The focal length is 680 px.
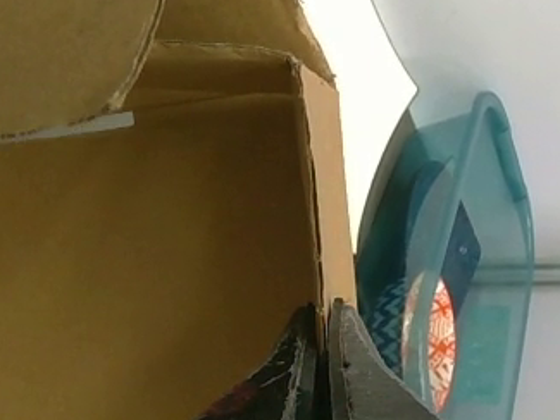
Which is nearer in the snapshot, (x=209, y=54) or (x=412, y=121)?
(x=209, y=54)

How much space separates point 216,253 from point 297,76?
58 mm

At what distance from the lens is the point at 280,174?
176mm

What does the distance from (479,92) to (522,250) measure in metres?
0.200

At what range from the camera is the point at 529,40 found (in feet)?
2.059

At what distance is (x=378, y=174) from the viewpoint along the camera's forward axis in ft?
1.980

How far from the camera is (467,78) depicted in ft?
2.236

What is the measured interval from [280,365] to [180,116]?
96 mm

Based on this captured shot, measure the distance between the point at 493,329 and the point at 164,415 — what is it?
0.589 meters

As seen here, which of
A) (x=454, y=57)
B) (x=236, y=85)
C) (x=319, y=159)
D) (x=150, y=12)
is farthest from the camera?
(x=454, y=57)

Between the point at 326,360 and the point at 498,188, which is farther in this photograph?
the point at 498,188

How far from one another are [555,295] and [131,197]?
71.0cm

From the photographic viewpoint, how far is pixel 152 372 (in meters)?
0.189

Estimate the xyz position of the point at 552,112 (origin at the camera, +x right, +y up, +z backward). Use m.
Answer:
(0.279, 0.100, -0.671)

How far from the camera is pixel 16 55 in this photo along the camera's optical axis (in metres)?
0.113

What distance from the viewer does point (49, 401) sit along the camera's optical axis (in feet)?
0.652

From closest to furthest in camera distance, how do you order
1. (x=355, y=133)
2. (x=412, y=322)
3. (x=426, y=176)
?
(x=412, y=322) → (x=355, y=133) → (x=426, y=176)

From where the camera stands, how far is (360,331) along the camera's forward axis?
12.6 cm

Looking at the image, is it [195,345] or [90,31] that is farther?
[195,345]

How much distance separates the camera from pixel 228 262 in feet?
0.597

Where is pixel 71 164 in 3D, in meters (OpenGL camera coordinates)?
(-0.058, 0.013, -0.196)

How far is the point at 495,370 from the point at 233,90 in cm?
58.5

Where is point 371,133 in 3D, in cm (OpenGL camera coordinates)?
(7.7, 6.4, -56.2)
